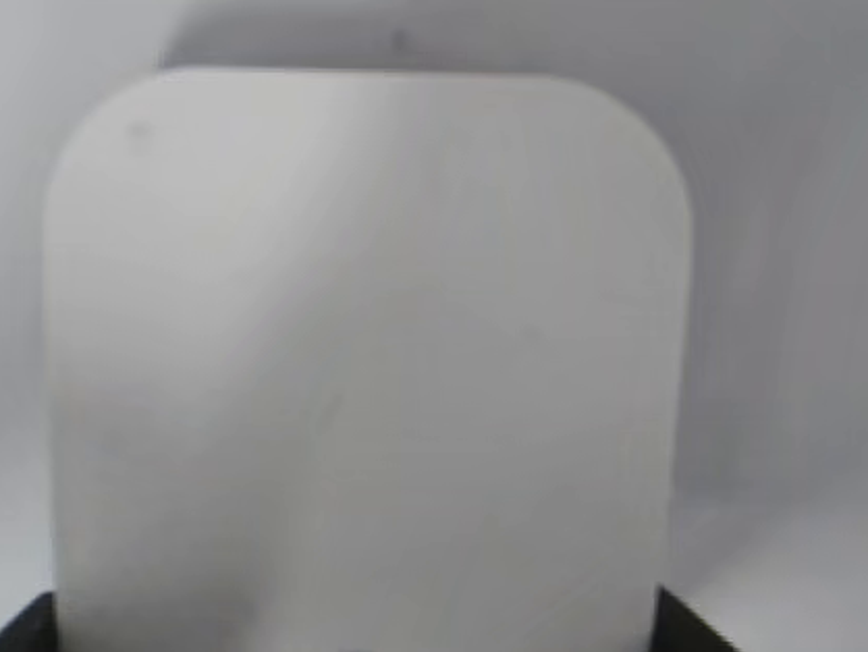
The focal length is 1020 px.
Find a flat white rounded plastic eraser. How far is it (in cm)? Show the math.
Pixel: (362, 505)
Edge pixels: (55, 524), (665, 524)
Span in pixels = 665 - 55 = 610 px
True span ≈ 6.1 cm
Depth = focal length * true span / span in pixels = 1020 * 6.1 / 610 = 10.2 cm
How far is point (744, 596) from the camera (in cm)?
13.7
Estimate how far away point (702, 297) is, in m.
0.125
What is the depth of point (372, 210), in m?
0.095
